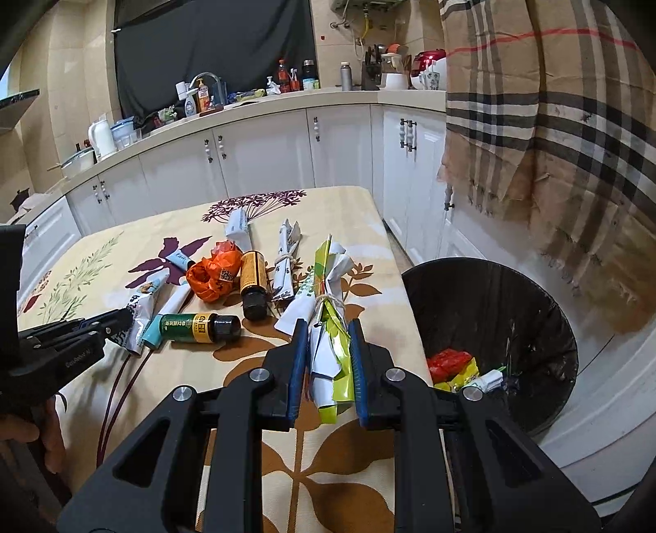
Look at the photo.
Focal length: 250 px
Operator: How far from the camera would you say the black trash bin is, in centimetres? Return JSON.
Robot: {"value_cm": 28.0}
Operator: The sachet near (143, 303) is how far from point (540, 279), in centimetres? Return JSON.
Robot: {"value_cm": 62.2}
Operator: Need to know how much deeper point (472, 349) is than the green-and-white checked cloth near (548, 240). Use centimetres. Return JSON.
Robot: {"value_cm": null}
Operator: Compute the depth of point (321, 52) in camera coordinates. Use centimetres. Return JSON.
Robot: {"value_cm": 119.7}
